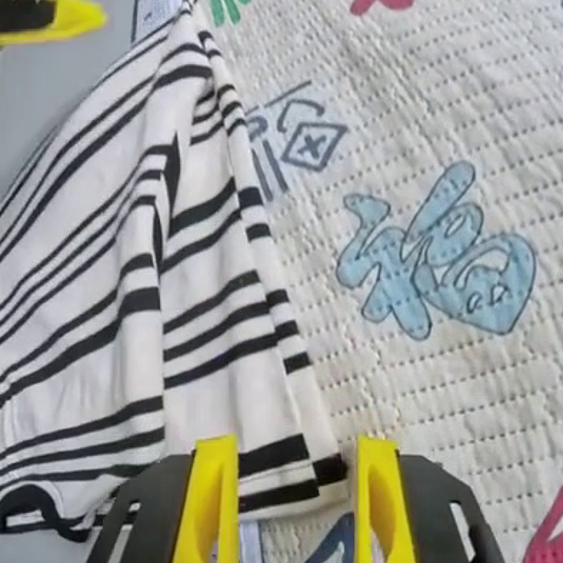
What distance separates point x=69, y=206 from the camera, in m? Leave out the unit.

0.341

please estimate depth for point x=197, y=403
Use m. Leave out the unit.

0.224

How far does point x=539, y=525 lie from the point of view of this shot, in m? Leave out the unit.

0.129

What is the distance between the camera and point x=245, y=409, in m? Leave out the unit.

0.209

Checking: how far is point x=289, y=487 from my camera right now, in m? Leave out the unit.

0.186

What's the camera's distance to point x=459, y=267, in m? Leave out the unit.

0.180

